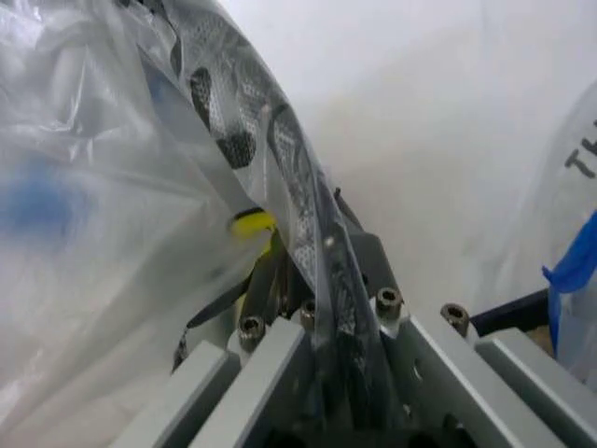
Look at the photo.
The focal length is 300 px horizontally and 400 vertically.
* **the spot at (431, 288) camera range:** 454 millimetres
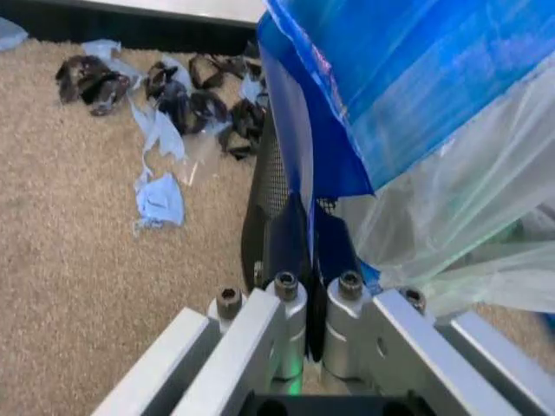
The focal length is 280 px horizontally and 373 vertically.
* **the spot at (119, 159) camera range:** 368 millimetres
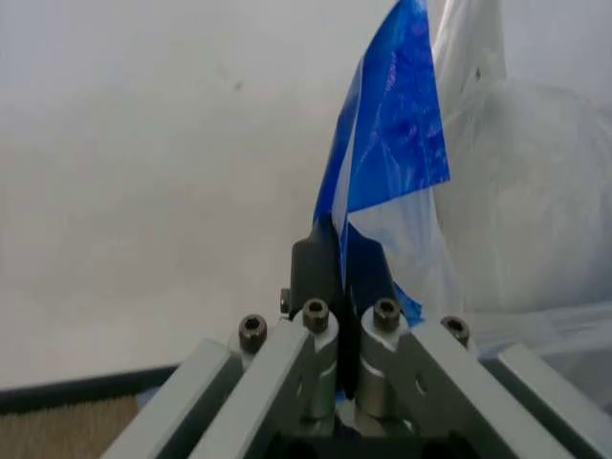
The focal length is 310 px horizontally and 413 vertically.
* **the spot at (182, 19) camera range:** 274 millimetres
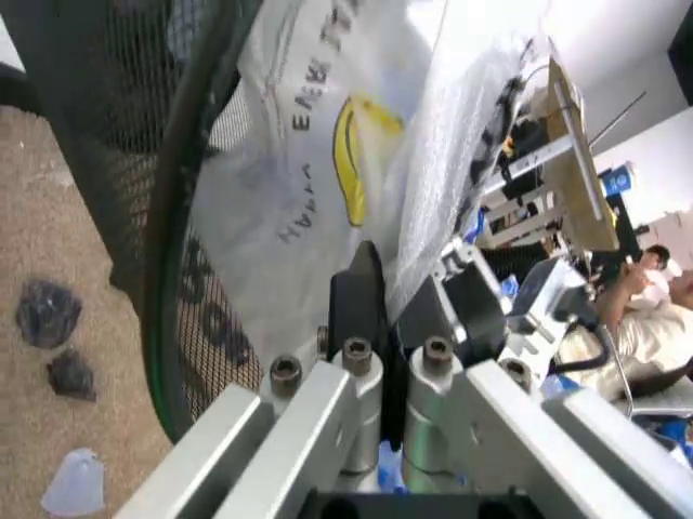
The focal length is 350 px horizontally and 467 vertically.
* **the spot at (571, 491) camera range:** 51 millimetres
